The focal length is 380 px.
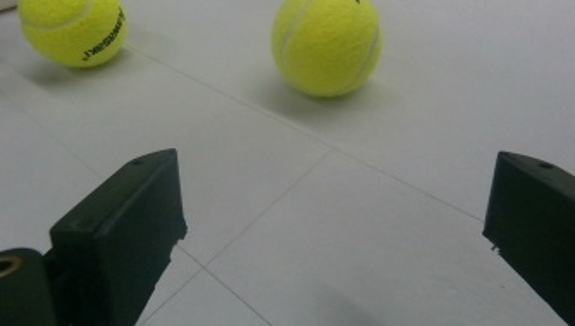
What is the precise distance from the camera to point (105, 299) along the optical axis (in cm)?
6.6

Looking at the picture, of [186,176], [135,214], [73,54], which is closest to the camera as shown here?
[135,214]

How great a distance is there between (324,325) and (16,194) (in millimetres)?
167

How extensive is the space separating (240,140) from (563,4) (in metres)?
0.330

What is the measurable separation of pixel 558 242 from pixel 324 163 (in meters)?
0.130

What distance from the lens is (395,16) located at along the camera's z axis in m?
0.324

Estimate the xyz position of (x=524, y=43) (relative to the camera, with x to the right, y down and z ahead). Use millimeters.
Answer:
(183, -92, 279)

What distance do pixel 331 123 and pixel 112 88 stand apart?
15.4 cm

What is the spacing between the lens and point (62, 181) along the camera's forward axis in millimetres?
198

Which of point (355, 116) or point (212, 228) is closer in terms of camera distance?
point (212, 228)

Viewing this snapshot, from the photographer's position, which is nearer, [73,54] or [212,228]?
[212,228]

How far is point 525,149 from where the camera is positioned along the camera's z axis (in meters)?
0.198

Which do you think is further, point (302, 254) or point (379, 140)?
point (379, 140)

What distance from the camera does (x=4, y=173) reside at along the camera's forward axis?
0.205m

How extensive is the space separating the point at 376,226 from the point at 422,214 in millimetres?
23

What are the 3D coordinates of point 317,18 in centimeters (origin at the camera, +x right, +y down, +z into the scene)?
(1.6, -7.7, 19.5)

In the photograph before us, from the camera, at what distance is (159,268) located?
0.277ft

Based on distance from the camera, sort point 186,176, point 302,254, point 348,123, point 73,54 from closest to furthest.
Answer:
point 302,254
point 186,176
point 348,123
point 73,54

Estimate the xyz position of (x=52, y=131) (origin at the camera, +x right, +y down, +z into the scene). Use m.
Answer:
(-0.141, -0.019, 0.228)

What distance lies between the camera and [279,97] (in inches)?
9.54

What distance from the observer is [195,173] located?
19.8 centimetres

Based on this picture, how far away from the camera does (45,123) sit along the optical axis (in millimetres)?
235
